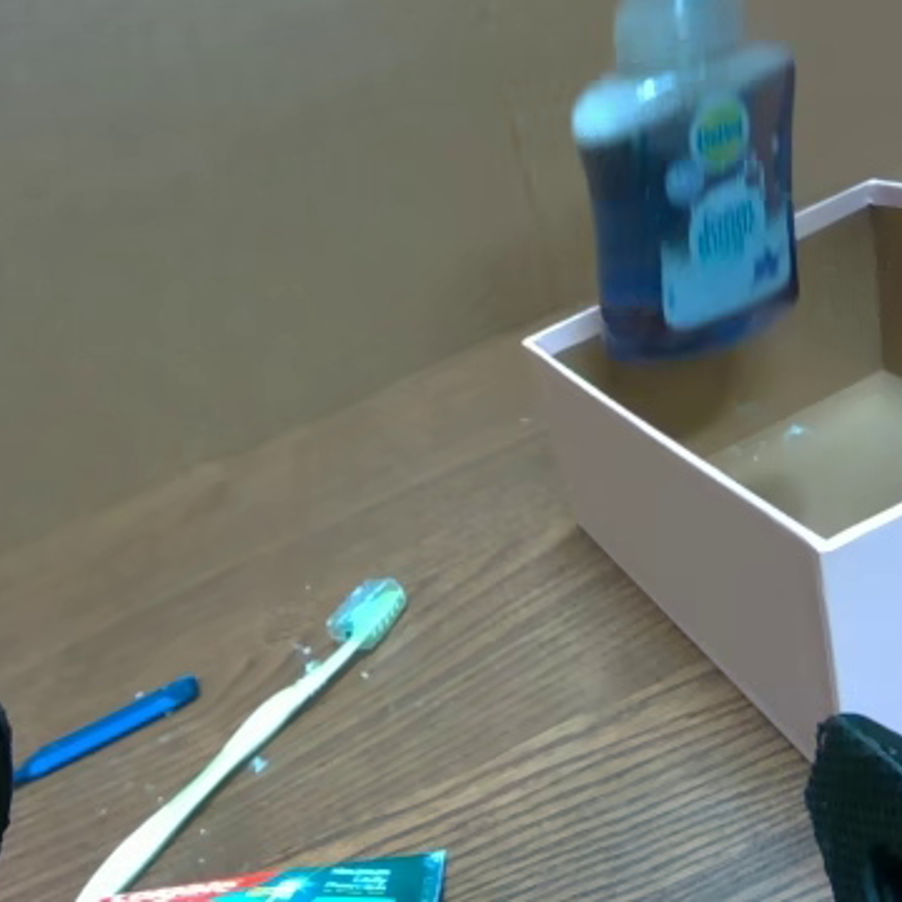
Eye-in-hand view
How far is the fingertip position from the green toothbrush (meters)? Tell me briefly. 0.293 meters.
